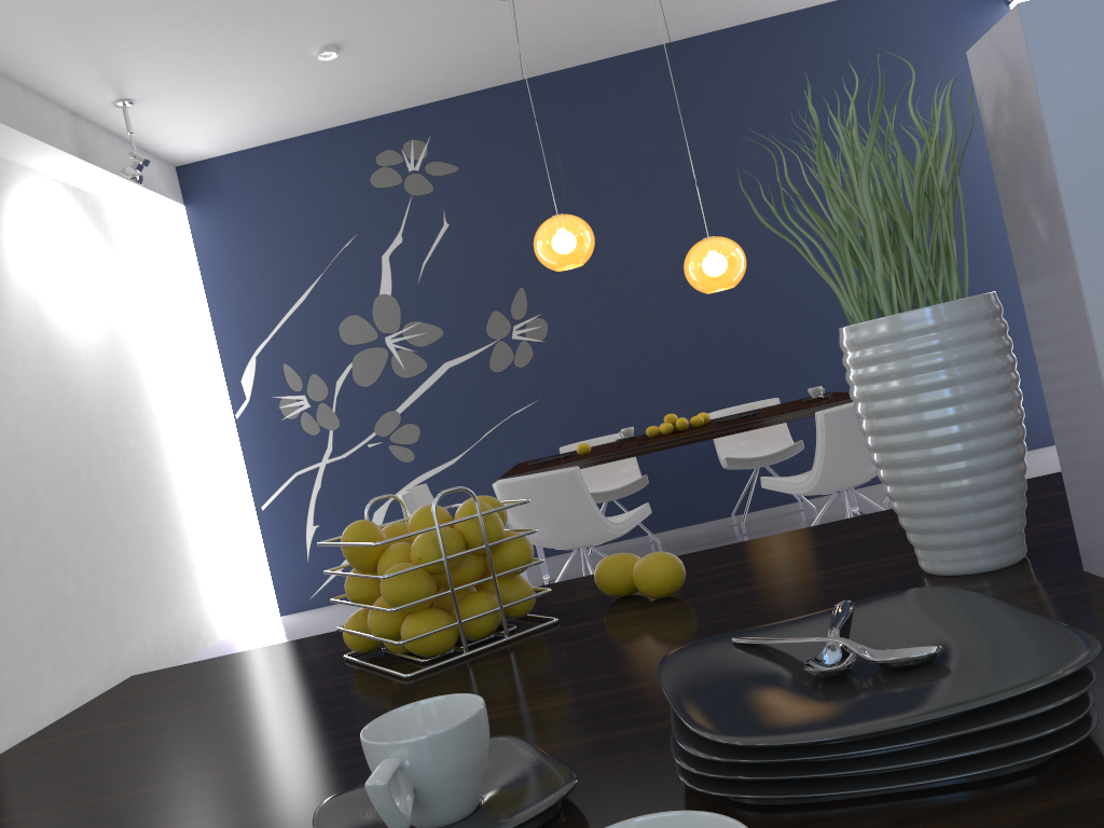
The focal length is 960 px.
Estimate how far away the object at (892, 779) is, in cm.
58.6
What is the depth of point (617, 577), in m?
1.09
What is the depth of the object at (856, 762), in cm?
58.5
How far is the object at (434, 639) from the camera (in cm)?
100.5
